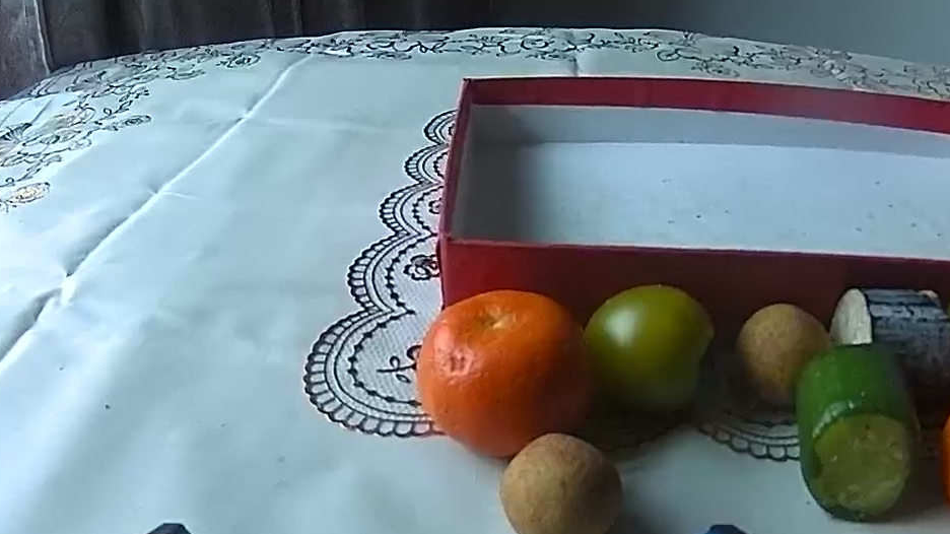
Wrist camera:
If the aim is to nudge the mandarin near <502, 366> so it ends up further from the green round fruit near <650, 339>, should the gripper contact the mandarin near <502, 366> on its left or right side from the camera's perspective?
Right.
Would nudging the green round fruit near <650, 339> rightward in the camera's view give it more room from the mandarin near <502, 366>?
Yes.
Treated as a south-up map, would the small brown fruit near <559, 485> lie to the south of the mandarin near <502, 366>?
No.
